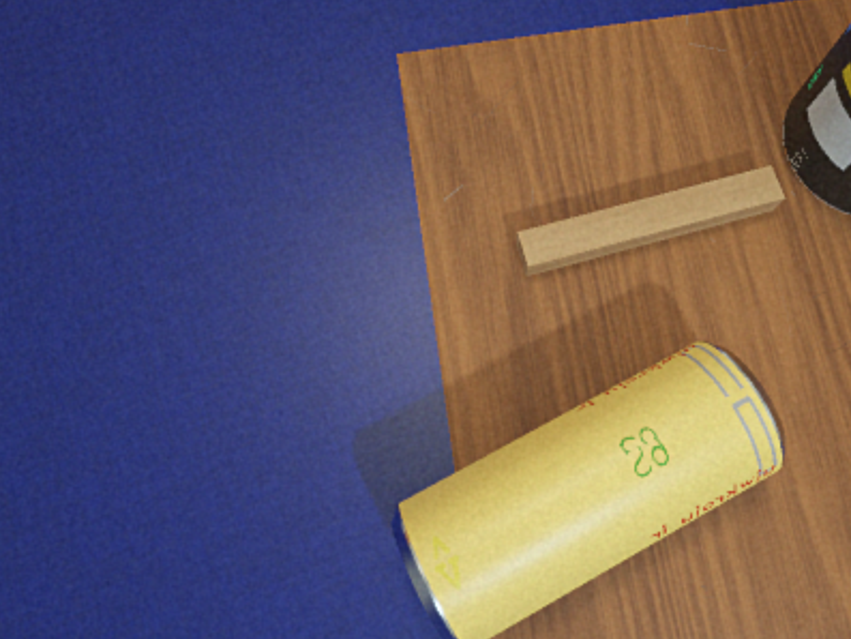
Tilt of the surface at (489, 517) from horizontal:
18°
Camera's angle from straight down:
14°
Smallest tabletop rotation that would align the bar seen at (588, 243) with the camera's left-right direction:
14°
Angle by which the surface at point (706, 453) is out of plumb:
73°
